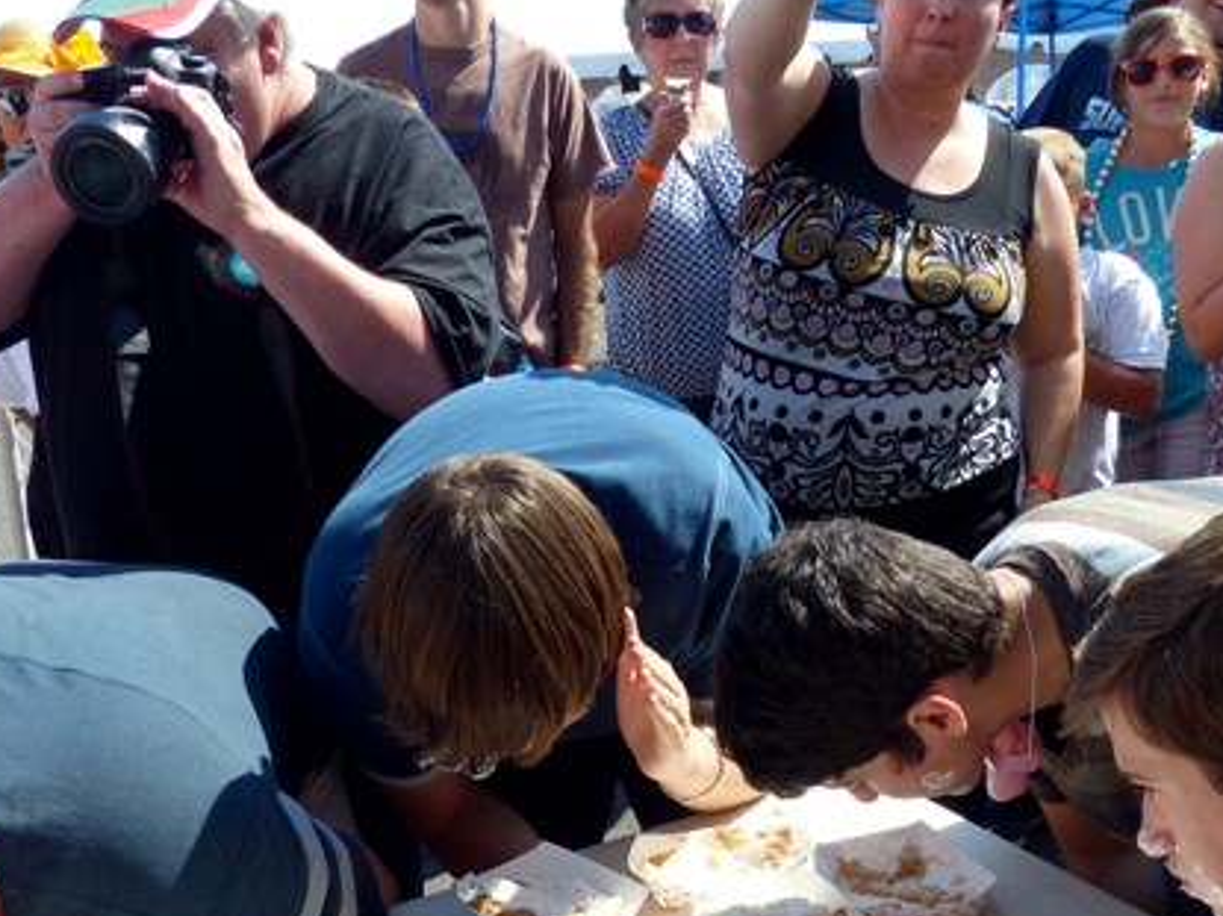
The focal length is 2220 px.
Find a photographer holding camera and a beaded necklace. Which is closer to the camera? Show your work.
Photographer holding camera: pixel (216, 272), depth ≈ 223.3 cm
Beaded necklace: pixel (1103, 187), depth ≈ 321.1 cm
Compare the depths: 223.3 < 321.1
Closer to the camera: photographer holding camera
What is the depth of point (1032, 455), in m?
2.668
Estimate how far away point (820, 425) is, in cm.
249.0
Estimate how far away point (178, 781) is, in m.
1.853
